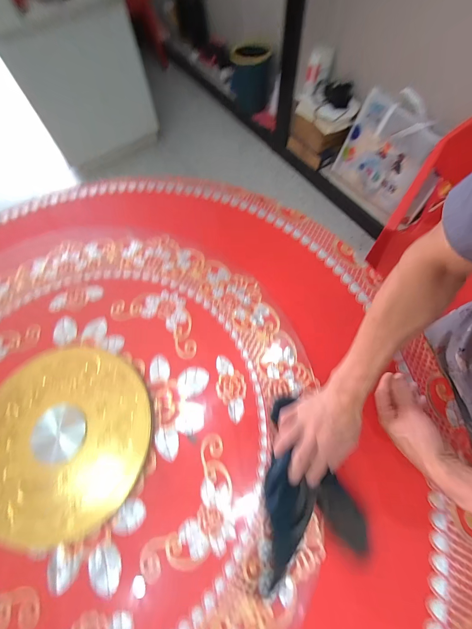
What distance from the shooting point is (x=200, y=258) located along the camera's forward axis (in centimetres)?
69.5

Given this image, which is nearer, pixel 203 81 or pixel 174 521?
pixel 174 521

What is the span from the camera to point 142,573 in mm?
439

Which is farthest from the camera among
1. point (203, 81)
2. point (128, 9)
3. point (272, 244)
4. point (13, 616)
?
point (203, 81)

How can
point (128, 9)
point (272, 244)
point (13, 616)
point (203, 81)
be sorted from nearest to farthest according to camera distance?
point (13, 616) < point (272, 244) < point (128, 9) < point (203, 81)

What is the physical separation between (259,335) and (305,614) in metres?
0.447

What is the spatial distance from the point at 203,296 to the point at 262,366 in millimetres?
213

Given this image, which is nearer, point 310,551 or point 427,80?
point 310,551

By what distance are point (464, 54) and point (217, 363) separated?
1.403 m

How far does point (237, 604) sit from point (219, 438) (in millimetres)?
234

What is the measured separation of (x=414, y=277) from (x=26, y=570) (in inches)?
29.69

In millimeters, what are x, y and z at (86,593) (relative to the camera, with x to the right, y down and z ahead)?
(-235, 437, 433)

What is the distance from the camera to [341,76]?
132.6 cm

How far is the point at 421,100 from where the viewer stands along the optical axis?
1.105 meters

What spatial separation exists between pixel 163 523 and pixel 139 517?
0.135ft

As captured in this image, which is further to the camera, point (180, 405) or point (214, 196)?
point (214, 196)

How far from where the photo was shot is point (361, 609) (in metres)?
0.416

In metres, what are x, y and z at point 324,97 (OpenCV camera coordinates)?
(0.447, -1.092, 1.391)

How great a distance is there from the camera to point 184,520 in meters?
0.467

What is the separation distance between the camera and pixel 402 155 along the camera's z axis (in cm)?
128.1

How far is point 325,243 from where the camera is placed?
0.703 m

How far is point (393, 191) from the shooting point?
1.401 meters

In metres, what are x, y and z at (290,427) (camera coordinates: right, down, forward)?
(0.091, 0.189, 0.461)
